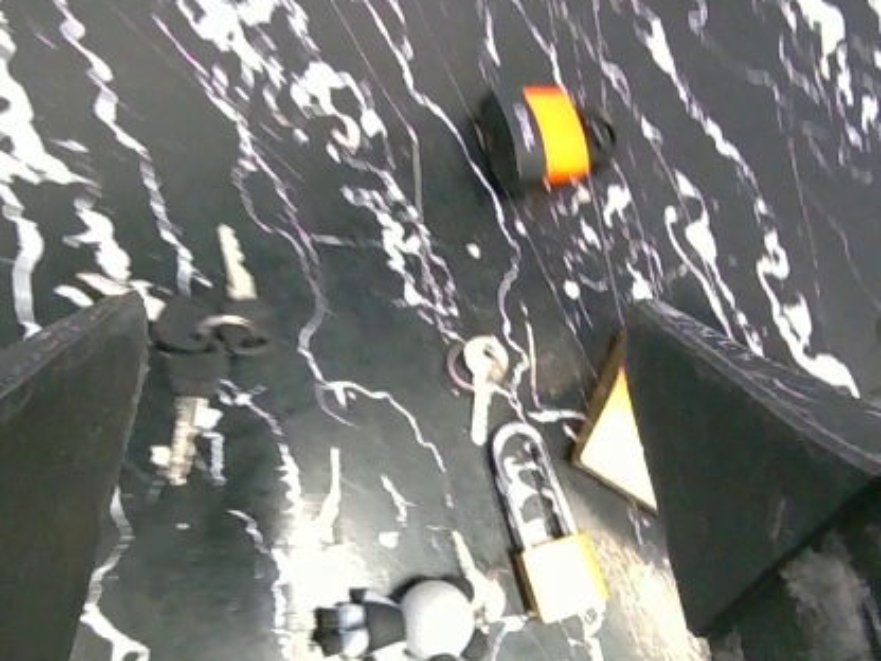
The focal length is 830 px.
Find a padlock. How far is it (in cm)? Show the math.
Pixel: (555, 566)
Edge pixels: (511, 425), (573, 612)
Apparent size = sqrt((573 - 511)^2 + (612 - 425)^2) = 197 px
Physical size ≈ 7.3 cm
Depth = focal length * physical size / apparent size = 830 * 7.3 / 197 = 30.8 cm
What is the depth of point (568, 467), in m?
0.342
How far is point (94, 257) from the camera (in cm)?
31.8
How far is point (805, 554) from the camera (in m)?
0.085
